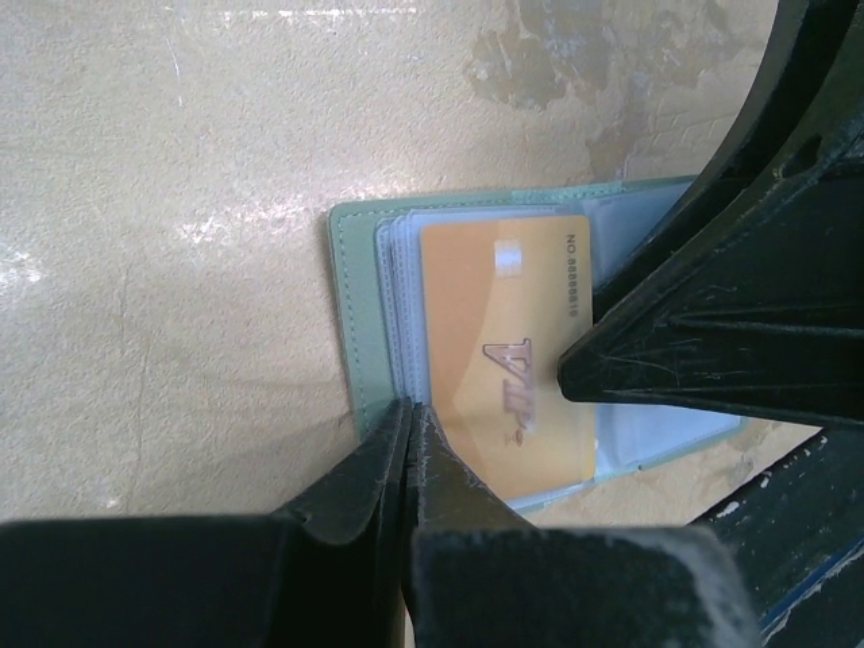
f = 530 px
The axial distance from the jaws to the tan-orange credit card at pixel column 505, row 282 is 2.9 centimeters.
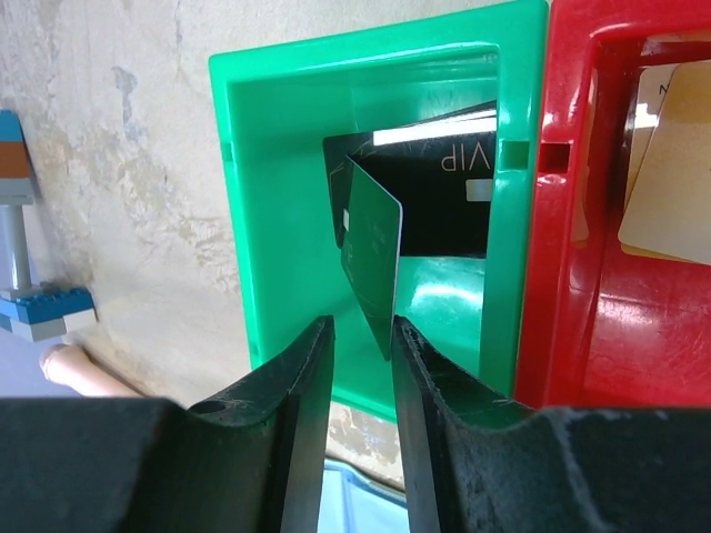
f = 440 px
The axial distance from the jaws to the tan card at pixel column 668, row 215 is 1.5 centimeters.
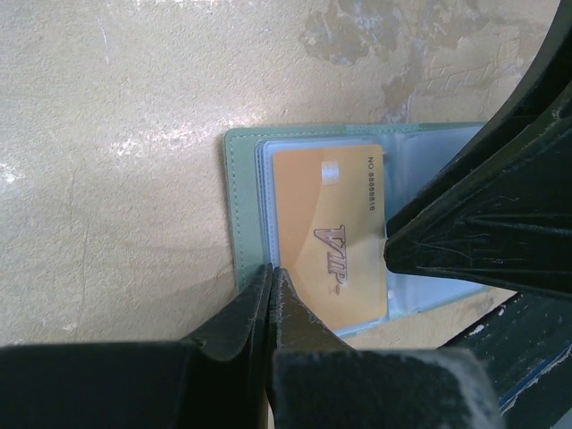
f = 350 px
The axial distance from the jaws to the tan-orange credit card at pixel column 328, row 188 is 3.2 centimeters.
